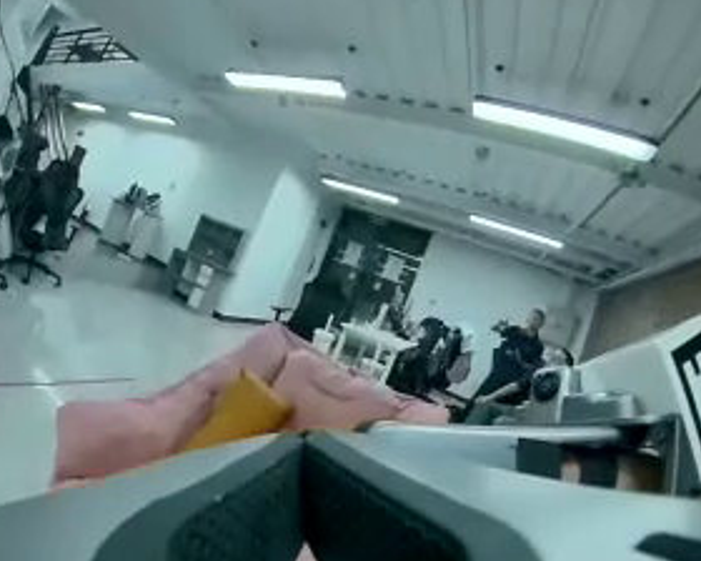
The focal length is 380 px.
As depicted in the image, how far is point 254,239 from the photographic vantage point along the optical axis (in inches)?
182.63

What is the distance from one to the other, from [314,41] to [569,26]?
189.0cm

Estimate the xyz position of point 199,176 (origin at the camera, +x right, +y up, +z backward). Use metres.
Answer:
(-1.994, 1.381, -4.626)

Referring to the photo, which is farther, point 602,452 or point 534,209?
point 534,209

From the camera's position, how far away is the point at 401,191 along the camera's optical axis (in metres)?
4.762

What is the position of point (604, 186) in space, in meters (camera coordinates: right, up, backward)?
(2.482, 0.869, -3.313)

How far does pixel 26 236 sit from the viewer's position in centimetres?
255.8

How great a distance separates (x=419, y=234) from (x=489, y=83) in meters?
2.524

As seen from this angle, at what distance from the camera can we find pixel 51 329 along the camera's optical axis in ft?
7.202

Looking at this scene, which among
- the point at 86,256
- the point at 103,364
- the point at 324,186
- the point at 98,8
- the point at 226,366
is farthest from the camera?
the point at 324,186

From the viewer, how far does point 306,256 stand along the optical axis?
498.1 centimetres

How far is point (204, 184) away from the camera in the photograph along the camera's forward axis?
462.6cm

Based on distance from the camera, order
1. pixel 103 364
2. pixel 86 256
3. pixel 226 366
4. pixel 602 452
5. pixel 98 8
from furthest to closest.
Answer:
pixel 86 256 → pixel 98 8 → pixel 103 364 → pixel 226 366 → pixel 602 452

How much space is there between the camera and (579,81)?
85.05 inches

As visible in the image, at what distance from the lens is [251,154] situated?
4.698m

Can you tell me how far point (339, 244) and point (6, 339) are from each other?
3.903 m

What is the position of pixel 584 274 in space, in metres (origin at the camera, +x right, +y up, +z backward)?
(3.141, 0.053, -4.752)

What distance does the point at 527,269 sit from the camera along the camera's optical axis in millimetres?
4814

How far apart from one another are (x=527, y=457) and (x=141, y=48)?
14.766 feet

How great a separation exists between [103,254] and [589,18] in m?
5.282

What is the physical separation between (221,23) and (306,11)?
0.914 meters

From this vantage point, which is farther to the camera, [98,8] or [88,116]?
[88,116]

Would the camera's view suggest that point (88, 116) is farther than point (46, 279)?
Yes
